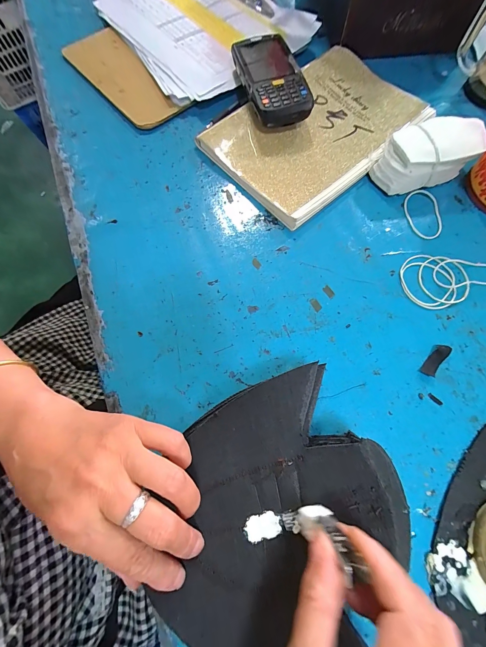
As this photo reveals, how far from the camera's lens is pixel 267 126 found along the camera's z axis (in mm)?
330

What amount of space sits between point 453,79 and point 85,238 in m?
0.545

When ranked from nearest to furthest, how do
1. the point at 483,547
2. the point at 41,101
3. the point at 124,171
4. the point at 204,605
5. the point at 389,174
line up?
the point at 204,605
the point at 483,547
the point at 389,174
the point at 124,171
the point at 41,101

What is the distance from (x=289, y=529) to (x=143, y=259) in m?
0.281

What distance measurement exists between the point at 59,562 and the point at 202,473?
0.532 feet

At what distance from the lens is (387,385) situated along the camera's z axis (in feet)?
0.848

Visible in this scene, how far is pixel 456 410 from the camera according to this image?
0.250m

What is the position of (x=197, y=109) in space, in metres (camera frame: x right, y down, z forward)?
(-0.062, -0.292, 0.375)

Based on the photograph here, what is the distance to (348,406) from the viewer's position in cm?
25.5

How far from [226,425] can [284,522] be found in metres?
0.073

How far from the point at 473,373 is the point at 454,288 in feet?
0.285

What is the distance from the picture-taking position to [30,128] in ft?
4.487

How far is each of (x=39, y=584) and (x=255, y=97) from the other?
0.513 metres

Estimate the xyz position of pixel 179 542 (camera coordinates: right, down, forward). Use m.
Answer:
(-0.036, 0.127, 0.159)

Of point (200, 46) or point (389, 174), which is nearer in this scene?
point (389, 174)

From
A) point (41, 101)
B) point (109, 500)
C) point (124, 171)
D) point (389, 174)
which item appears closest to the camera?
point (109, 500)

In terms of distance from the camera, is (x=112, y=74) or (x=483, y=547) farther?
(x=112, y=74)

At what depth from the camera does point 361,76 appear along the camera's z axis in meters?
0.364

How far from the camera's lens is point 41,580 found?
0.721ft

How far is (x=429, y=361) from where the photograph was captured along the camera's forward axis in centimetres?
26.3

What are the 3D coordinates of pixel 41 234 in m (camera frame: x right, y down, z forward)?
(-0.908, -0.399, 1.238)

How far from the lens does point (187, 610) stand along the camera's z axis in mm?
174
